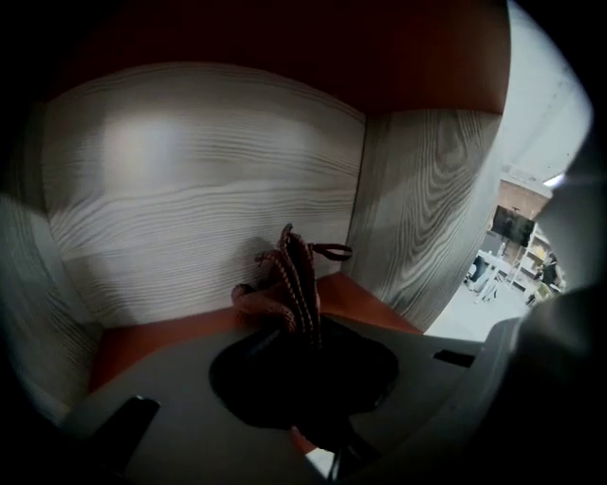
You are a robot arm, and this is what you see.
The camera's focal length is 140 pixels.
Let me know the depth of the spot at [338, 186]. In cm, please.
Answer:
14.4 cm
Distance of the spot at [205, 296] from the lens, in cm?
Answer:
11.1 cm
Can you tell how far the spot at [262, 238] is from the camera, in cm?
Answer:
12.2 cm
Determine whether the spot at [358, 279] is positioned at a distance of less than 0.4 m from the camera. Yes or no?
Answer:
yes
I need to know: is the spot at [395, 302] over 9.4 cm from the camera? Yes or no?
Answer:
yes
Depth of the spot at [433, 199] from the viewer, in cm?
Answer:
9.3 cm
